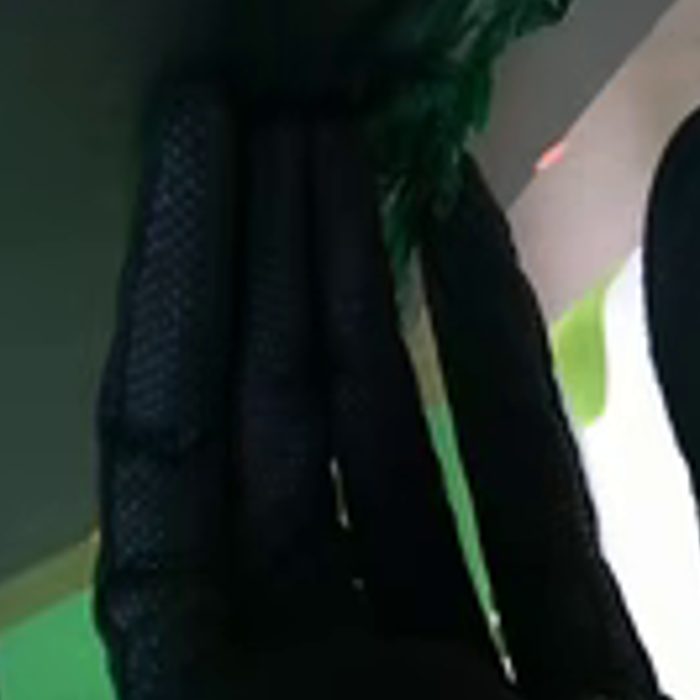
Quick one: depth of point (118,255)?
approximately 14.8 cm
Between point (565,55) and point (13,186), which is at greater depth?
point (565,55)
Checking: how far is point (50,18) from my camera right now?
approximately 9.4 cm
How far do you reckon point (2,607) is from point (50,18)?
approximately 32.4 cm
